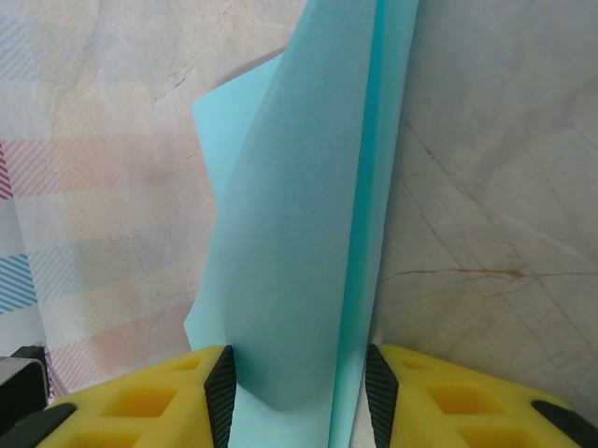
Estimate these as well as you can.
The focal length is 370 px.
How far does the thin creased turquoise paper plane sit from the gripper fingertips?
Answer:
5.6 centimeters from the fingertips.
